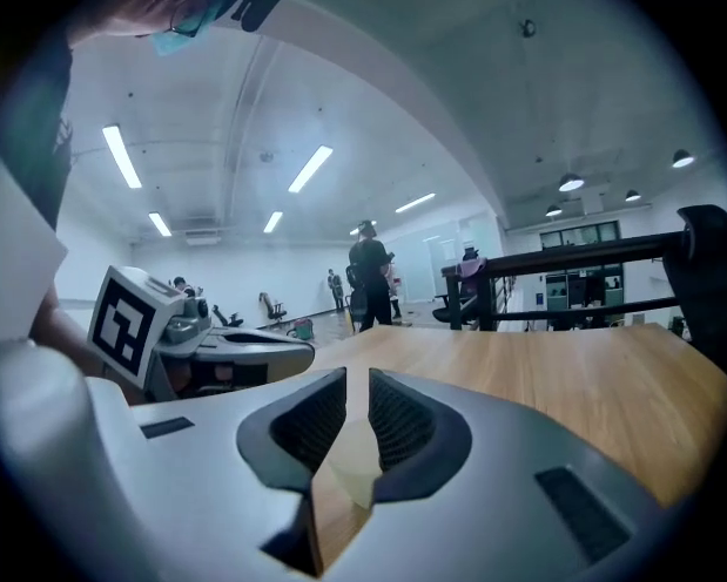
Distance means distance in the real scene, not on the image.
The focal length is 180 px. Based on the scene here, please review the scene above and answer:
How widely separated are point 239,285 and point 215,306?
96.9 cm

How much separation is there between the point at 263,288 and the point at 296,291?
110.5cm

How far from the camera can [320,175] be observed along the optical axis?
11.525 feet

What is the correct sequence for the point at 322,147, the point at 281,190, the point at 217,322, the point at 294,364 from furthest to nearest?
the point at 217,322 → the point at 281,190 → the point at 322,147 → the point at 294,364

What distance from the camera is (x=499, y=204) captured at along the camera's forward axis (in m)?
2.944

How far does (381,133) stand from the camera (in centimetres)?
263.4

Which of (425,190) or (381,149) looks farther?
(425,190)

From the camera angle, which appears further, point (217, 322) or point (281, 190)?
point (217, 322)

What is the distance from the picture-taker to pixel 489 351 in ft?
1.490

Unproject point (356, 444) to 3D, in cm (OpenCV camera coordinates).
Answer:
(-1.1, 26.6, 25.3)

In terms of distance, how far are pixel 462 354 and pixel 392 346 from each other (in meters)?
0.255

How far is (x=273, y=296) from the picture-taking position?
5430 mm

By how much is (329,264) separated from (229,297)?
3563 mm

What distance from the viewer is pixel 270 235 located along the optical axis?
537.3 centimetres

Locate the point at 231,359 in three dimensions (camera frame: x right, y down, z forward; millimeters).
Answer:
(-101, 54, 113)

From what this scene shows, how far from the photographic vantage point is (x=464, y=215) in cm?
441.5

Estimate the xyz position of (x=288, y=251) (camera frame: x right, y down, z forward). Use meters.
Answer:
(-2.588, -1.347, 5.708)

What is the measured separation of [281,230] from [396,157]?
418.9cm

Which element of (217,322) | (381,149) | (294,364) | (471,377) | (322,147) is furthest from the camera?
(217,322)

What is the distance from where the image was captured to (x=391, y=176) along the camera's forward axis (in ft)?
13.372

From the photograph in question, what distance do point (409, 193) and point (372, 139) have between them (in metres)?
2.354

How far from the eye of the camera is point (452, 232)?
4703 millimetres
